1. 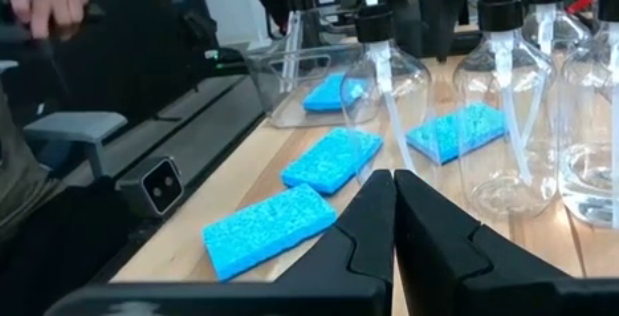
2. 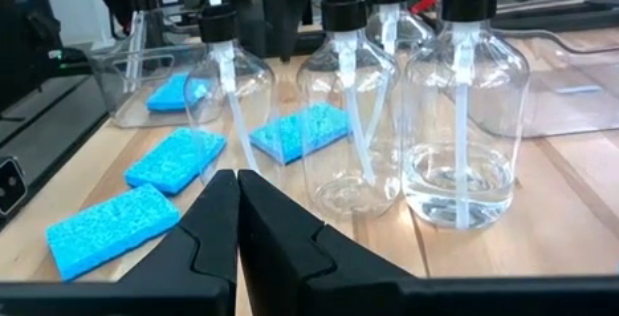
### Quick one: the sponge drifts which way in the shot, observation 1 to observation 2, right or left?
Left.

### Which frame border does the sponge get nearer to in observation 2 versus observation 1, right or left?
Left.

